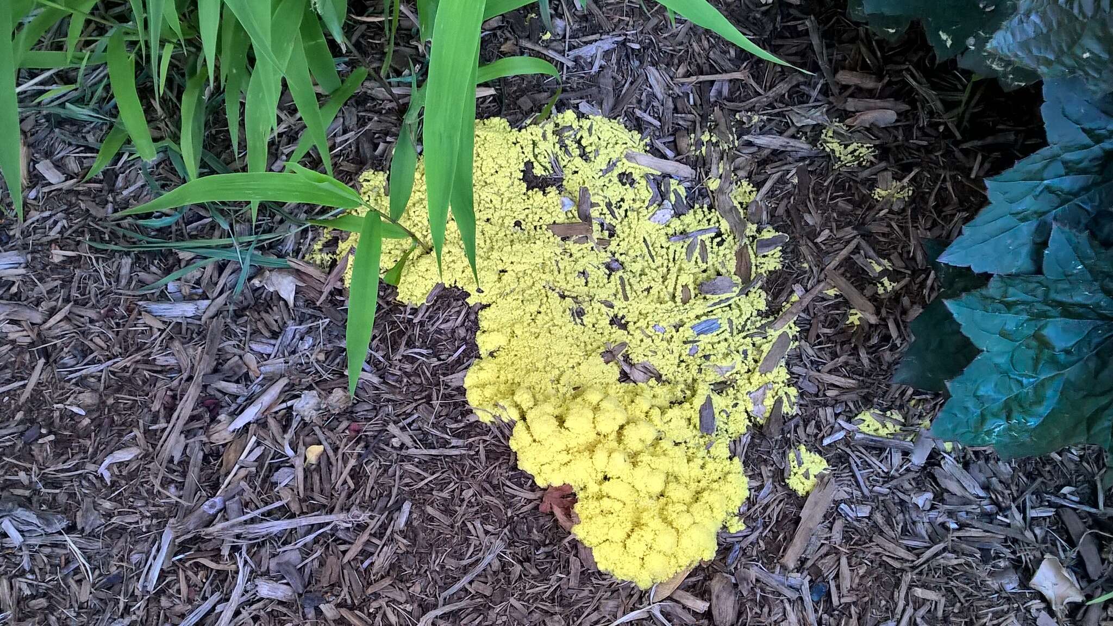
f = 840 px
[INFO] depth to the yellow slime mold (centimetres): 57.3
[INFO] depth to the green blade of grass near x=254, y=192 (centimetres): 46.4
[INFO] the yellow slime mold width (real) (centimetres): 23.1
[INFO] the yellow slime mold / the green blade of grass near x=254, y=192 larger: yellow slime mold
